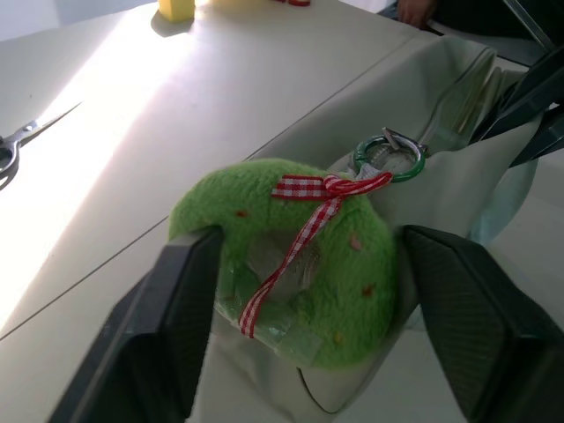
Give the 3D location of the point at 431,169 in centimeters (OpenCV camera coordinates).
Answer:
(5.0, -1.5, 11.6)

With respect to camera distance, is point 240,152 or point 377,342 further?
point 240,152

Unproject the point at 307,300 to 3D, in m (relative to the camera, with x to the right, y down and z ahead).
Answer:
(0.007, 0.025, 0.099)

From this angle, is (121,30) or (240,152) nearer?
(240,152)

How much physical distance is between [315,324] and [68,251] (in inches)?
9.16

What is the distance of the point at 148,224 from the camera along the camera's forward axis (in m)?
0.28

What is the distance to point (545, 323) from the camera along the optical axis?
6.0 cm

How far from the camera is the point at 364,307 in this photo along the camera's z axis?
0.306ft

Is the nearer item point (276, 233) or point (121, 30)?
point (276, 233)

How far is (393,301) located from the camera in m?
0.10

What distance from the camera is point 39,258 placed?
253 mm

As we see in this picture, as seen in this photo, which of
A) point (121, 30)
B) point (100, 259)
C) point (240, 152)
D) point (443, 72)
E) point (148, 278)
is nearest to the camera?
point (148, 278)

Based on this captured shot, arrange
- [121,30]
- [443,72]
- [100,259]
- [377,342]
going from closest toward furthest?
[377,342], [443,72], [100,259], [121,30]

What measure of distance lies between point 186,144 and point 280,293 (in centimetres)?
29.0

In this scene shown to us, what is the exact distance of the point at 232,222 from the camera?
104mm

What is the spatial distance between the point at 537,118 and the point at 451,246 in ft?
0.28

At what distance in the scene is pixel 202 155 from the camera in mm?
352

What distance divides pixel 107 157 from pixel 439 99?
0.30m

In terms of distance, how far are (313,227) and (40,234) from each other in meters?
0.26

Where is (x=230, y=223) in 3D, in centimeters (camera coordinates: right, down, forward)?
(-1.5, 0.3, 10.5)

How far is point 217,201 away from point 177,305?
0.04 meters

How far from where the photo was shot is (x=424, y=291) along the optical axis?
9.3cm

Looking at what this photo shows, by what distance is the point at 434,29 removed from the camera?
0.84 metres
